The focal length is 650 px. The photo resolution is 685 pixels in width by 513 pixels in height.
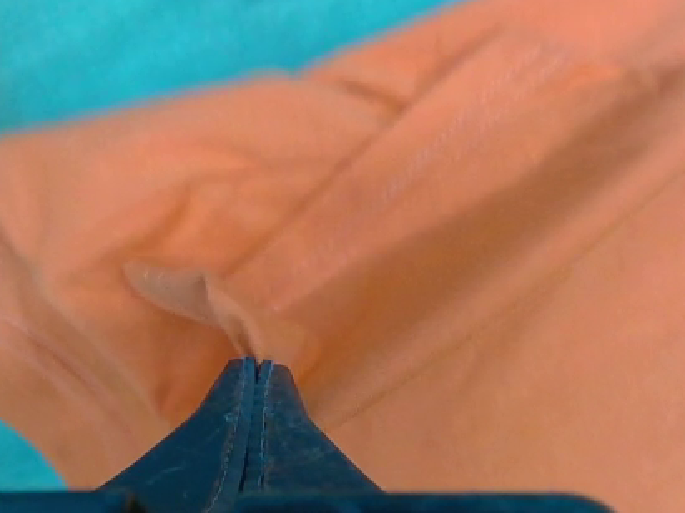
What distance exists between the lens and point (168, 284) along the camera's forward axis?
0.632 ft

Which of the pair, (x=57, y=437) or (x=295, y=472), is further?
(x=57, y=437)

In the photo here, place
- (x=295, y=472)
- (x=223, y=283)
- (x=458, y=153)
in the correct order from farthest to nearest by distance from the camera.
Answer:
(x=458, y=153), (x=223, y=283), (x=295, y=472)

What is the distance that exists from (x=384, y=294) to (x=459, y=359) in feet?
0.109

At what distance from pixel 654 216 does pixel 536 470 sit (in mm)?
88

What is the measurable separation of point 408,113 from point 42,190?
0.115 meters

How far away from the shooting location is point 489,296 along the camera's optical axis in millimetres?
198

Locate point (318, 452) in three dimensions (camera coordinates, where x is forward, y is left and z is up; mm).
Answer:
(89, 3, -27)

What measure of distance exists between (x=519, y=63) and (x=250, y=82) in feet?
0.271

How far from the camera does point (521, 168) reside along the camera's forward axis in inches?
8.22

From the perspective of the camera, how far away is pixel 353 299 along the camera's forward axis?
202mm

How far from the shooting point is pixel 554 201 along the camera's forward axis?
0.665ft

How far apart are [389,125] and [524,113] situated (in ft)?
0.137

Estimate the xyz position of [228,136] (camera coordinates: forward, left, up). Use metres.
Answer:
(0.201, 0.035, 0.037)

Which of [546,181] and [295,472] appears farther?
[546,181]

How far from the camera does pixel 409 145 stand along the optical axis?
20.6 cm

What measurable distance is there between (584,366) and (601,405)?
14mm

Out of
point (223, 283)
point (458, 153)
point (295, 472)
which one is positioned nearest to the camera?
point (295, 472)

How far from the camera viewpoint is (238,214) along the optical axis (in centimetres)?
20.4

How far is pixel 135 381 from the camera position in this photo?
0.195 metres

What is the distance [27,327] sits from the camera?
7.84 inches

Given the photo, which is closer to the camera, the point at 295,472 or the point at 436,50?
the point at 295,472

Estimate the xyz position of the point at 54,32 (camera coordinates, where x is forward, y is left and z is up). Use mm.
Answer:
(204, 92, 72)
